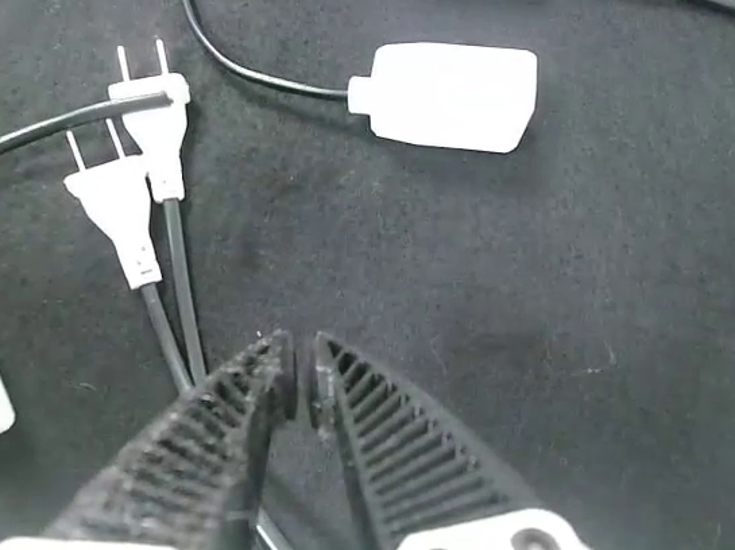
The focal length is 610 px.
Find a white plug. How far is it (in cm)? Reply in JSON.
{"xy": [158, 130], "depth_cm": 18.9}
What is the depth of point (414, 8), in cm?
21.0
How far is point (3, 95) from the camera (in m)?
0.20
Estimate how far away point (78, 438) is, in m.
0.18
